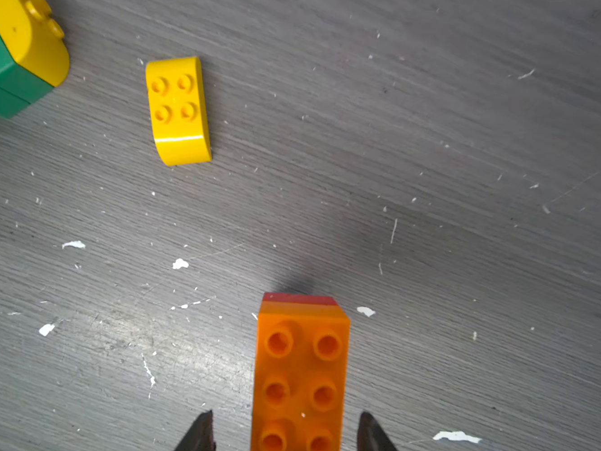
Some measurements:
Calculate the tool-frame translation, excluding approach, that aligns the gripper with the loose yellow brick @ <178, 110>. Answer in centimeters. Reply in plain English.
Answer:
To center the loose yellow brick @ <178, 110> on the tool axis, the gripper moves 7.1 cm to the left and 7.8 cm up.
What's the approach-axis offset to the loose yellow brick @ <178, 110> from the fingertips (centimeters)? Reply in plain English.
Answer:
The fingertips would draw level with the loose yellow brick @ <178, 110> after a forward move of 14.1 cm.
